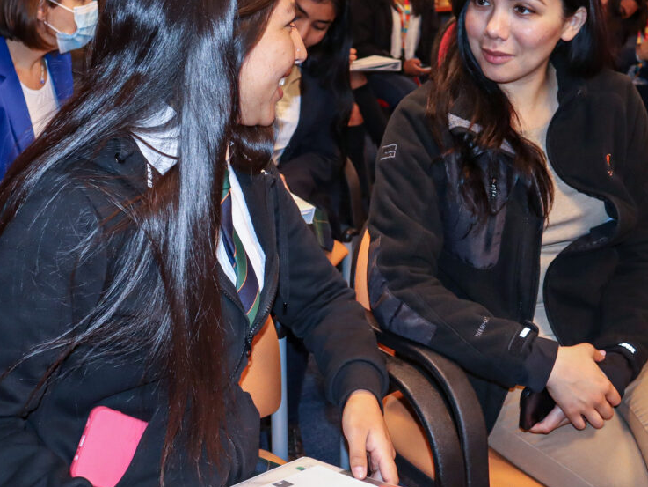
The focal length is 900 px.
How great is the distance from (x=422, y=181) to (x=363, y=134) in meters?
2.17

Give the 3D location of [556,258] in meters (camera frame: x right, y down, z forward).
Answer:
(0.43, 0.03, 1.67)

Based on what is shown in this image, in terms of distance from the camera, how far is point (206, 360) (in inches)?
44.0

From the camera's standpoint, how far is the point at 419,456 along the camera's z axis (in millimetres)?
1539

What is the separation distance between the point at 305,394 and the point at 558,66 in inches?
53.5

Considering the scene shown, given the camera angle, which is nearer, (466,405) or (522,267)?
(466,405)

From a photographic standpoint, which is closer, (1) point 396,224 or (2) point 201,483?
(2) point 201,483

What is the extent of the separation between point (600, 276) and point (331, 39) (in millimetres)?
1387

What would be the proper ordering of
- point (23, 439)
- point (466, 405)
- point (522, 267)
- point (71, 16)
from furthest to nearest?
point (71, 16) > point (522, 267) > point (466, 405) > point (23, 439)

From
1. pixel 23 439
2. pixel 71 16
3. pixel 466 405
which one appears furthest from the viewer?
pixel 71 16

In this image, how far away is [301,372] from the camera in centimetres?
235

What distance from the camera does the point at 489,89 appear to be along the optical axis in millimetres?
1691

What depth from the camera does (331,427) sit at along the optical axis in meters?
2.54

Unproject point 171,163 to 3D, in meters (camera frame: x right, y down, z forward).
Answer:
(-0.18, -0.10, 1.07)

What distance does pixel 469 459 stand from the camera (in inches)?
52.8

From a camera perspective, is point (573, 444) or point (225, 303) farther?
point (573, 444)

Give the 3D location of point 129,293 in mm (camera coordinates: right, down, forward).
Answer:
(-230, 59, 1073)

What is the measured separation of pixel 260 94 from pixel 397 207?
0.50 m

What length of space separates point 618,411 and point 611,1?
298 centimetres

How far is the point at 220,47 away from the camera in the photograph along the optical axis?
104cm

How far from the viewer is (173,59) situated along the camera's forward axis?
1038mm

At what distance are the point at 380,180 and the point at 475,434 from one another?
0.50 meters

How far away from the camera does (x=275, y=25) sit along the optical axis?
3.69 feet
